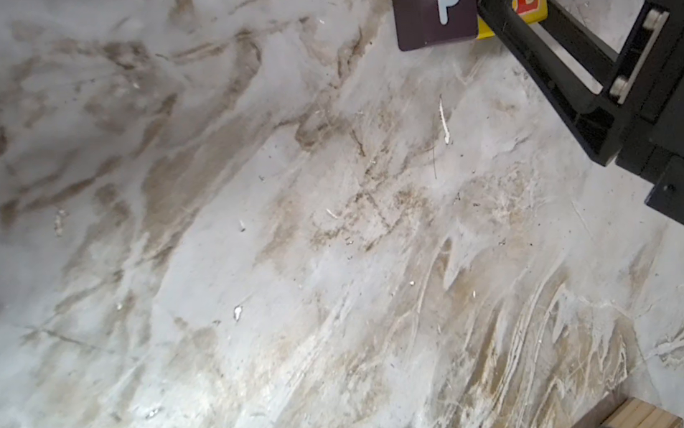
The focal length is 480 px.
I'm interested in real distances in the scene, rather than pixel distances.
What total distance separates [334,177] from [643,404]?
0.900 ft

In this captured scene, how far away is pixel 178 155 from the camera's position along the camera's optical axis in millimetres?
143

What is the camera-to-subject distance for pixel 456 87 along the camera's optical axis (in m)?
0.203

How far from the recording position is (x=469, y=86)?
20.8cm

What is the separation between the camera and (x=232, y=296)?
15.9cm

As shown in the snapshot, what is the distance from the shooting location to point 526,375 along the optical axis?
256 millimetres

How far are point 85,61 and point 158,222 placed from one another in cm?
4.6

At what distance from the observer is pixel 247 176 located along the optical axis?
0.156 m

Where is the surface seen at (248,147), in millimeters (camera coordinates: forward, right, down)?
(155, -30, -20)

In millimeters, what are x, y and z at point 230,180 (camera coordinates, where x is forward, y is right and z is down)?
(153, -35, -10)

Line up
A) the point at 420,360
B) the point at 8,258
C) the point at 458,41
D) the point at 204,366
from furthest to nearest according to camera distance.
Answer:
the point at 420,360, the point at 458,41, the point at 204,366, the point at 8,258

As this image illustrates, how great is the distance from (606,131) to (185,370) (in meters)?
0.153

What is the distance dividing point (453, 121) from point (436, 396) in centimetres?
11.3

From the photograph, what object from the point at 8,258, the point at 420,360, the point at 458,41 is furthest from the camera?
the point at 420,360

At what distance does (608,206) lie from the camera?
28.4 cm

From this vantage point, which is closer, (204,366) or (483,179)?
(204,366)

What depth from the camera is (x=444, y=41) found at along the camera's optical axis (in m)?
0.177

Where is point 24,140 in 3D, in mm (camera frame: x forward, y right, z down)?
(122, -80, -18)

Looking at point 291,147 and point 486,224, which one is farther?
point 486,224

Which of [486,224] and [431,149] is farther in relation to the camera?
[486,224]

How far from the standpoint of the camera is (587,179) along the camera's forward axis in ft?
0.880

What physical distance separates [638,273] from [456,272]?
170 millimetres

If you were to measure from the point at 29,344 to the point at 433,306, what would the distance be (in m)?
0.146
